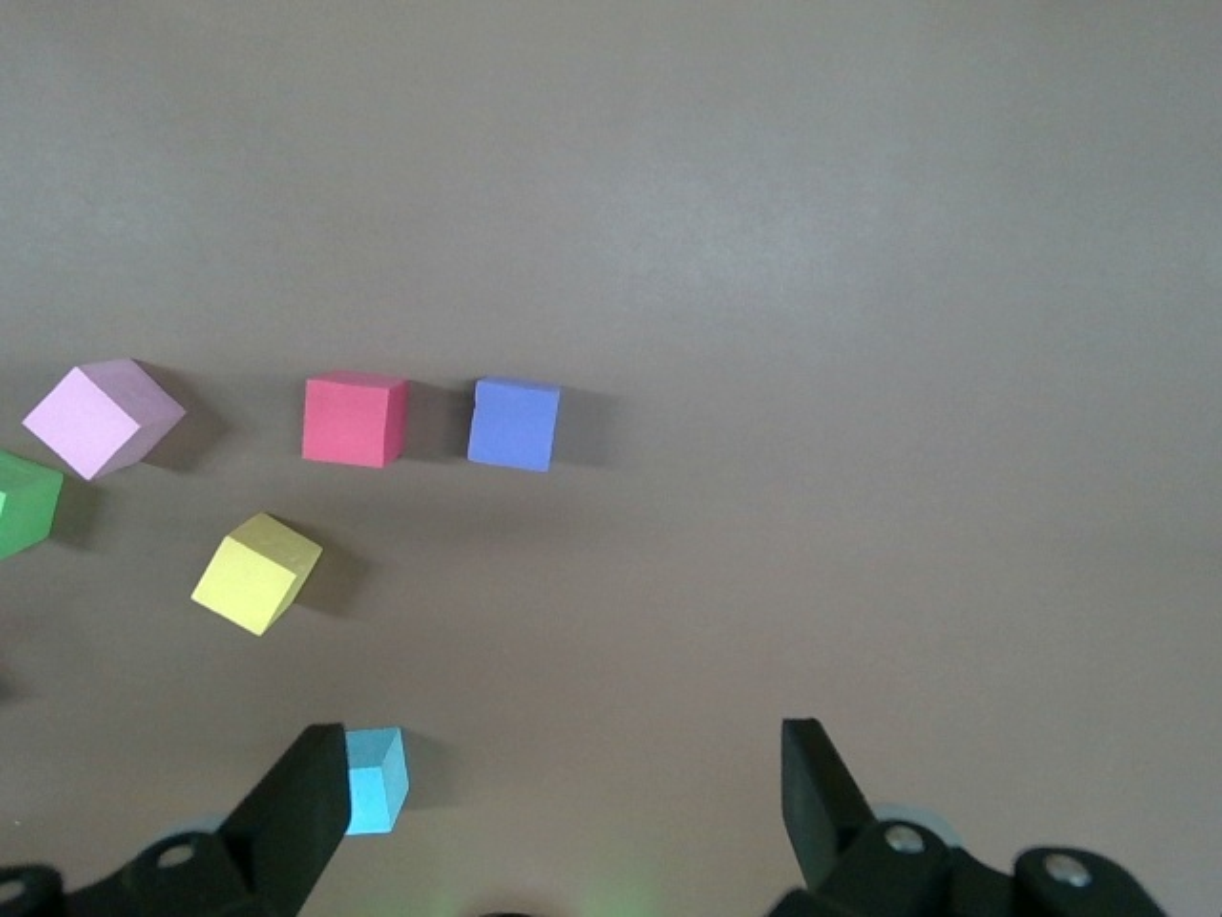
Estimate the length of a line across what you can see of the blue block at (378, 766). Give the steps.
True size: about 8.3 cm
Opposite edges: (378, 728), (378, 833)
Size in pixels = 833 - 728 = 105 px
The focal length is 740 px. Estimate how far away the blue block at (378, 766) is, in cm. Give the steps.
Depth = focal length * true size / size in pixels = 740 * 8.3 / 105 = 58.5 cm
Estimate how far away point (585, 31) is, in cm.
52.9
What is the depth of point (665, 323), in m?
0.575
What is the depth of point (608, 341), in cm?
57.7
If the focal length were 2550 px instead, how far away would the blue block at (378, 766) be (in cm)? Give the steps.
Depth = focal length * true size / size in pixels = 2550 * 8.3 / 105 = 201.6 cm
